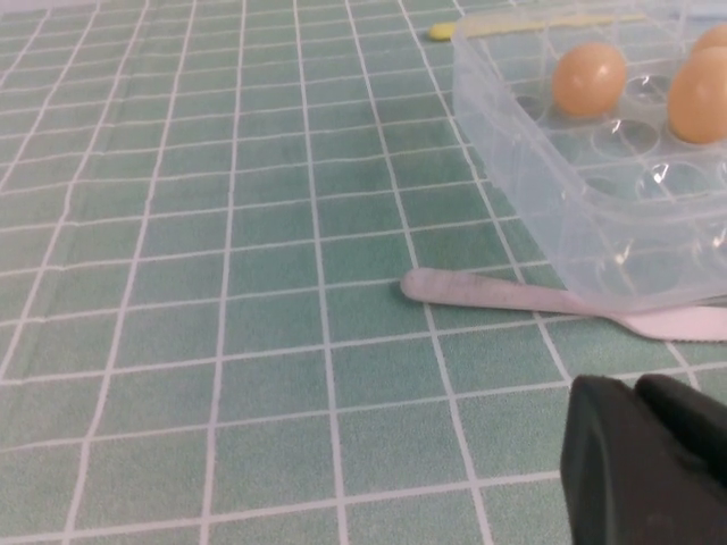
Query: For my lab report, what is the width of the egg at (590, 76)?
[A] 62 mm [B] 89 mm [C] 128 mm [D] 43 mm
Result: [D]
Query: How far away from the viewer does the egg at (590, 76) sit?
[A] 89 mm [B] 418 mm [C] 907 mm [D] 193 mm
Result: [B]
